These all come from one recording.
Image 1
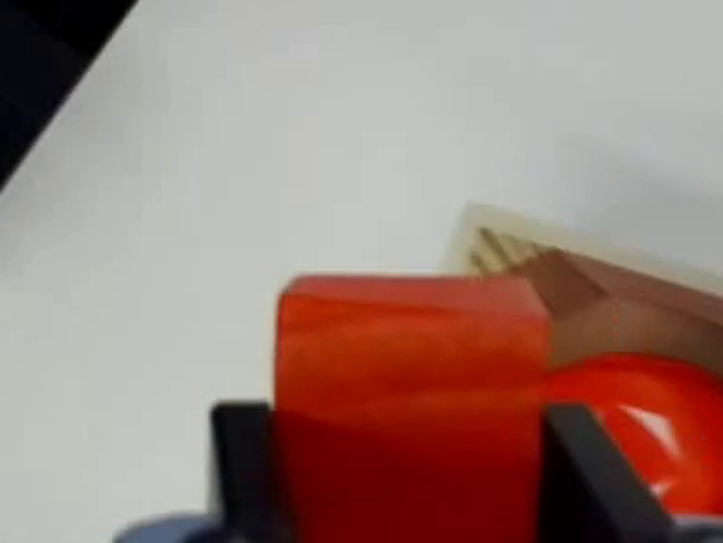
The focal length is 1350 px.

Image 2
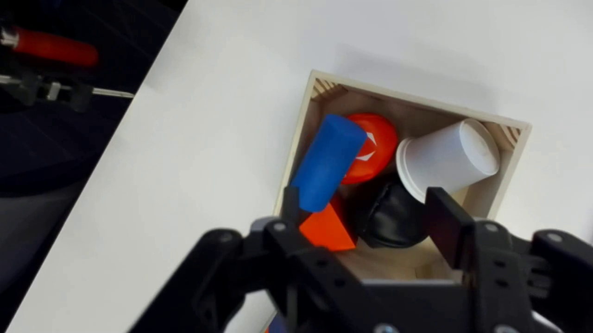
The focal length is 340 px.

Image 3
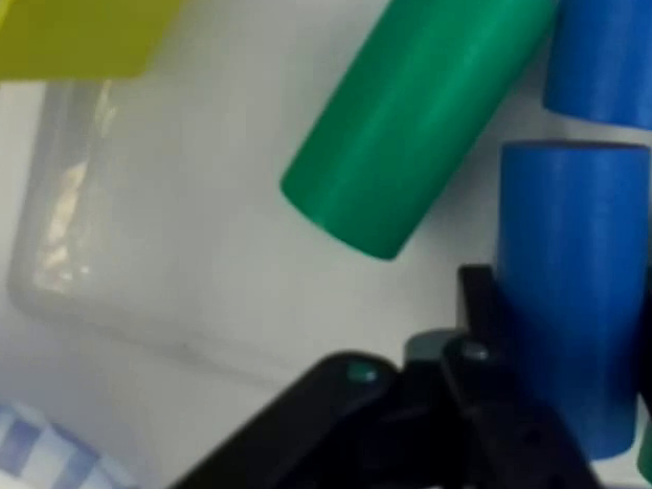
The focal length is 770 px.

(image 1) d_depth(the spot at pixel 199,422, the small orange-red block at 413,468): 0.208 metres.
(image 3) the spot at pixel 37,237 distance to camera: 0.194 metres.
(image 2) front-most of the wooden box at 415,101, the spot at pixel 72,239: The wooden box at 415,101.
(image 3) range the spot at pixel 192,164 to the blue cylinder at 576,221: 0.091 metres.
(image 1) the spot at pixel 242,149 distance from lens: 0.377 metres.
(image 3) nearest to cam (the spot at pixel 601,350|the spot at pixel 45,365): The spot at pixel 601,350.
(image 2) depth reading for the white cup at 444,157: 0.204 metres.
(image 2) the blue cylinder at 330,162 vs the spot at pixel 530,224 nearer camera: The blue cylinder at 330,162.
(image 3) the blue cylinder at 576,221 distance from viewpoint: 0.138 metres.
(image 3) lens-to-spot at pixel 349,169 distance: 0.148 metres.
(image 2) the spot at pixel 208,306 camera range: 0.087 metres.
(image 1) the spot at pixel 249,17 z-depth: 0.384 metres.
